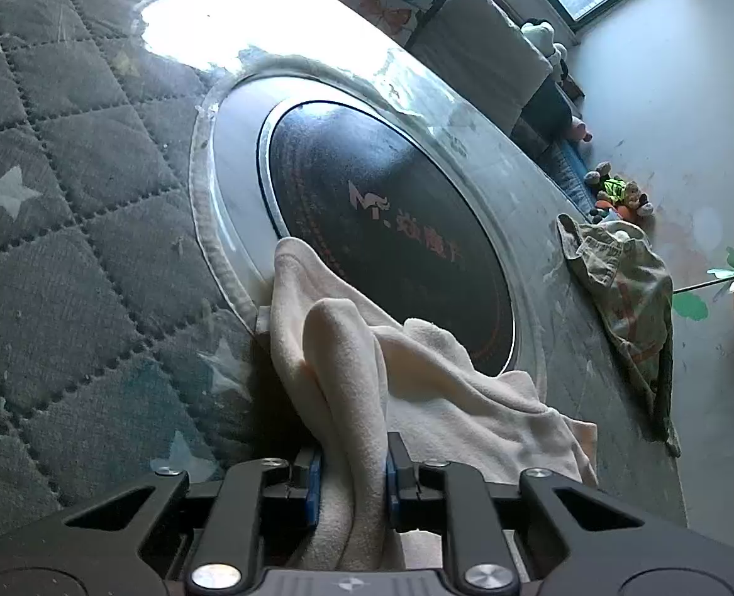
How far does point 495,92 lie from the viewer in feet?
5.99

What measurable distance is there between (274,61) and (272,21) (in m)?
0.07

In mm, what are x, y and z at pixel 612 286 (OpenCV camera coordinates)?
(324, -20, 557)

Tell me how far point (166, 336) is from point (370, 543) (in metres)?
0.10

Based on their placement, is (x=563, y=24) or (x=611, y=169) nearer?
(x=611, y=169)

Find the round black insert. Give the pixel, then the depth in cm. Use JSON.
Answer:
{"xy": [389, 220], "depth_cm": 30.4}

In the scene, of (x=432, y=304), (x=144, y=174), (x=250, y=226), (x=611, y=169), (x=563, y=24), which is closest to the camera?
(x=144, y=174)

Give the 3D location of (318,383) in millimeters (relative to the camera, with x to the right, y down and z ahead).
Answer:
(-15, 27, 146)

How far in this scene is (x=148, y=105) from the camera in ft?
0.66

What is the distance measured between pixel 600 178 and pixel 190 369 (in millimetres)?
2233

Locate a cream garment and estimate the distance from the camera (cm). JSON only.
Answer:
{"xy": [433, 385], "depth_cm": 20.3}

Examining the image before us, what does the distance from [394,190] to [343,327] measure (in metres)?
0.21

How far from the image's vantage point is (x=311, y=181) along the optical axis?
10.47 inches

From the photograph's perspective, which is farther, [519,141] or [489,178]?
[519,141]

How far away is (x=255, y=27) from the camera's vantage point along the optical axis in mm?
312

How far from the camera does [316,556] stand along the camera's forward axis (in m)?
0.11

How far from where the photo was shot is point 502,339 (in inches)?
13.27

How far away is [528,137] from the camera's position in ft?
6.81

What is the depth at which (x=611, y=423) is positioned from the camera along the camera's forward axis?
1.389 feet
